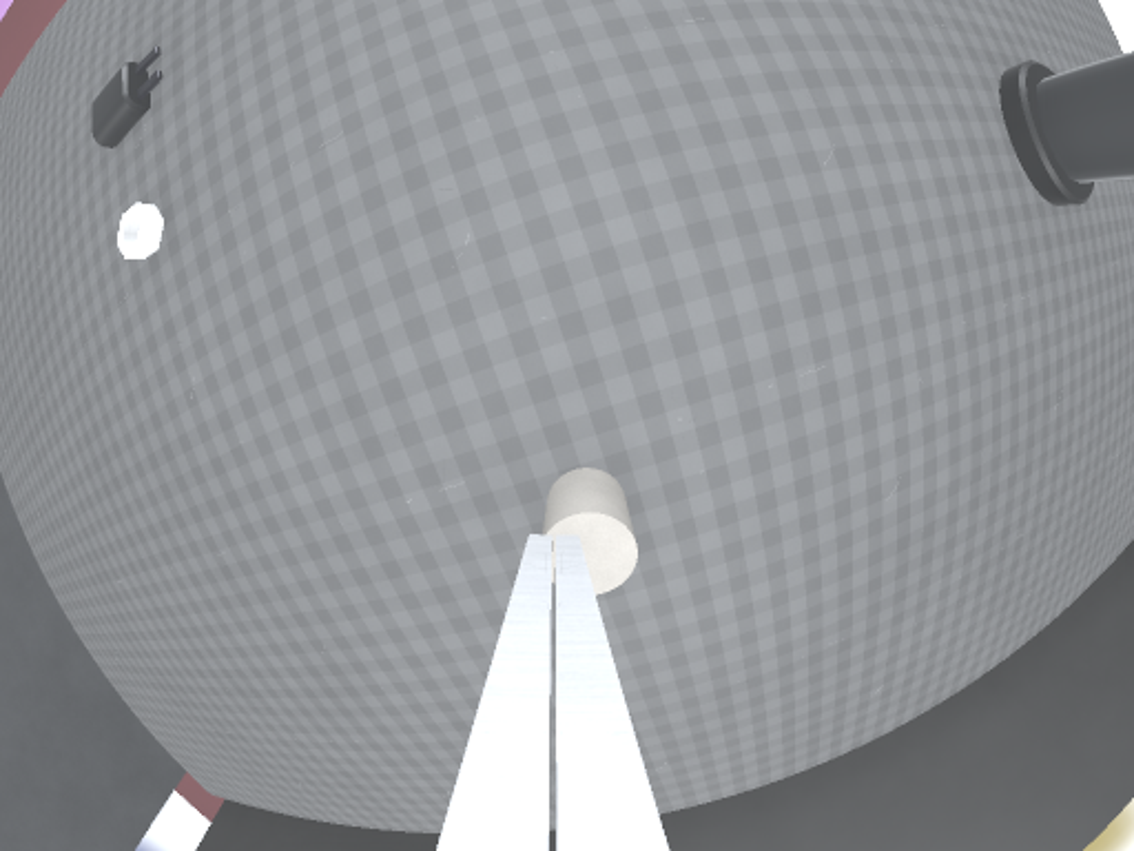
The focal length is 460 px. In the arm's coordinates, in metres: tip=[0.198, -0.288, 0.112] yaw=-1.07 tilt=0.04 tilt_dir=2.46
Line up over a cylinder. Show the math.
Cylinder: at (596, 526)
Spot straight below the gripper: (561, 458)
Gap right in the image ~ 0.013 m
Gap up in the image ~ -0.008 m
Image right, in the arm's axes = (cos(yaw), sin(yaw)) = (cos(-1.07), sin(-1.07)) = (0.480, -0.877)
Image up, in the arm's axes = (-sin(yaw), cos(yaw)) = (0.877, 0.480)
Move = gap right * image right + gap up * image up = 0.013 * (0.480, -0.877) + (-0.008) * (0.877, 0.480) = (-0.001, -0.015) m
Target = tip + move = (0.198, -0.288) + (-0.001, -0.015) = (0.197, -0.303) m
Distance to move = sqrt((-0.001)**2 + (-0.015)**2) = 0.015 m
Lined up before the move (within 0.02 m)? 0.015 < 0.02, so yes
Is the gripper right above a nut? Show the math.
Nut: at (147, 236)
Spot straight below the gripper: (561, 458)
Gap right in the image ~ -0.208 m
Gap up in the image ~ 0.108 m
Image right, in the arm's axes = (cos(yaw), sin(yaw)) = (cos(-1.07), sin(-1.07)) = (0.480, -0.877)
Image up, in the arm's axes = (-sin(yaw), cos(yaw)) = (0.877, 0.480)
Move = gap right * image right + gap up * image up = -0.208 * (0.480, -0.877) + 0.108 * (0.877, 0.480) = (-0.005, 0.234) m
Target = tip + move = (0.198, -0.288) + (-0.005, 0.234) = (0.193, -0.054) m
Distance to move = sqrt((-0.005)**2 + 0.234**2) = 0.234 m
Lined up (within 0.02 m)? 0.234 >= 0.02, so no
